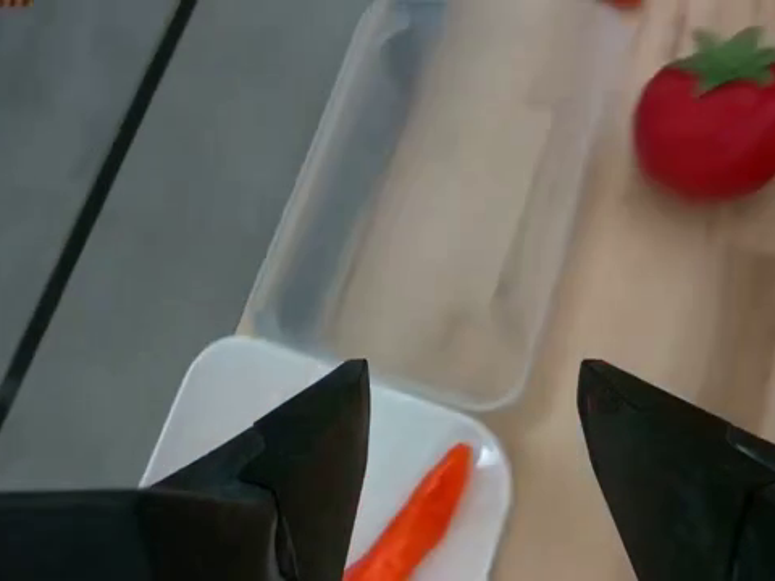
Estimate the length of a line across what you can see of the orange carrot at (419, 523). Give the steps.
True span ≈ 2.3 cm
Opposite edges: (402, 509), (440, 541)
Span in pixels = sqrt((440 - 402)^2 + (541 - 509)^2) = 50 px
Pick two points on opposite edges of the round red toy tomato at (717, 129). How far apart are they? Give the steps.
True span ≈ 6.7 cm
Opposite edges: (717, 39), (717, 199)
Span in pixels = 199 - 39 = 160 px
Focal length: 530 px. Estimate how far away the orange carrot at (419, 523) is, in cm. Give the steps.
Depth = focal length * true span / span in pixels = 530 * 2.3 / 50 = 24.4 cm
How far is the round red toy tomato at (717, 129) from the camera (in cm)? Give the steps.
Depth = focal length * true span / span in pixels = 530 * 6.7 / 160 = 22.2 cm
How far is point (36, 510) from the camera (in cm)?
3.6
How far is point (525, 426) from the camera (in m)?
0.253
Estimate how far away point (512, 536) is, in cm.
24.1
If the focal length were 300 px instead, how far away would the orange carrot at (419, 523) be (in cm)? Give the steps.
Depth = focal length * true span / span in pixels = 300 * 2.3 / 50 = 13.8 cm
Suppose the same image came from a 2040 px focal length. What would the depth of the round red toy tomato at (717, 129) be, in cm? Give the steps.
Depth = focal length * true span / span in pixels = 2040 * 6.7 / 160 = 85.4 cm
